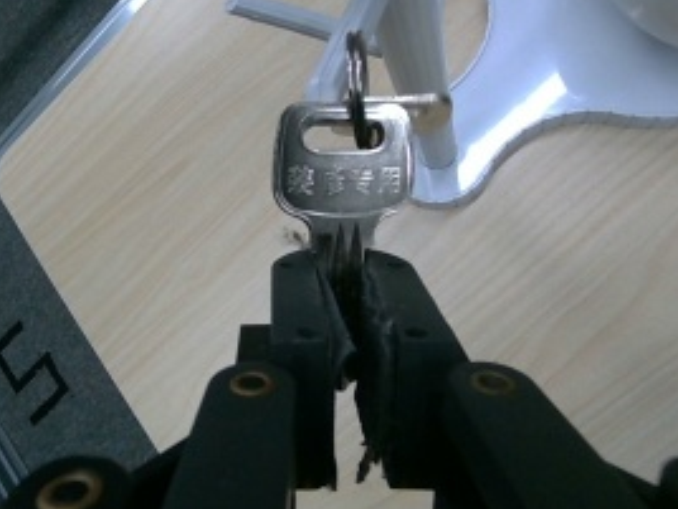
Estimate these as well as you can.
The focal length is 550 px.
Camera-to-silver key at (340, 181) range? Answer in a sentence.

The silver key at (340, 181) sits about 105 millimeters away.

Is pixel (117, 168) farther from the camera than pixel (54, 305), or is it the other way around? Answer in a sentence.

I think pixel (54, 305).

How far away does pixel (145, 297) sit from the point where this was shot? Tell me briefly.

About 346 millimeters.

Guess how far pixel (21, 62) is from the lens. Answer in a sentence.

I'd say 1190 millimeters.

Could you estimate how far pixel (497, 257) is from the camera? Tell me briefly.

Around 300 millimeters.

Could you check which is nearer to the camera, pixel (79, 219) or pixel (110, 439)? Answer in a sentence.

Pixel (79, 219) is closer to the camera.

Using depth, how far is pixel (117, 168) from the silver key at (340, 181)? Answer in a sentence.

It's about 301 millimeters.

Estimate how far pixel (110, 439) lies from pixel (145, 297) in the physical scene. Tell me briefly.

Estimated: 817 millimeters.

